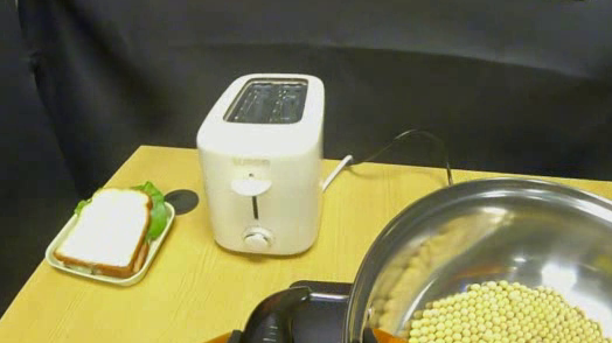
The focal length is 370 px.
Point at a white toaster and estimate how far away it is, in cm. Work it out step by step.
Position in the image: (263, 125)
Edges: (202, 162), (321, 165)
Apparent size = sqrt((321 - 202)^2 + (165 - 162)^2) = 119 px
True size ≈ 10.9 cm
Depth = focal length * true size / apparent size = 370 * 10.9 / 119 = 33.9 cm
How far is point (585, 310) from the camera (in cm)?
20.1
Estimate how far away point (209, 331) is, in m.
0.30
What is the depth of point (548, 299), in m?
0.21
